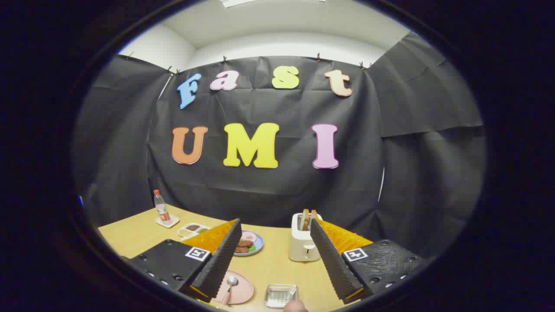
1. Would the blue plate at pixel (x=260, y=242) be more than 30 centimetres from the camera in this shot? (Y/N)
Y.
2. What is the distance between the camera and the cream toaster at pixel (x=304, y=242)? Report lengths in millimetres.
~360 millimetres.
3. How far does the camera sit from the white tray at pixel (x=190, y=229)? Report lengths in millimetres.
~489 millimetres.
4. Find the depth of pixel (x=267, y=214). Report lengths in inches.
~31.3 inches.
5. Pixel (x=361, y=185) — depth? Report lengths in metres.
~0.777 metres.
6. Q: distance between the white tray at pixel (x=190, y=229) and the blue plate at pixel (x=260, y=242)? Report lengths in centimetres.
~35.4 centimetres.
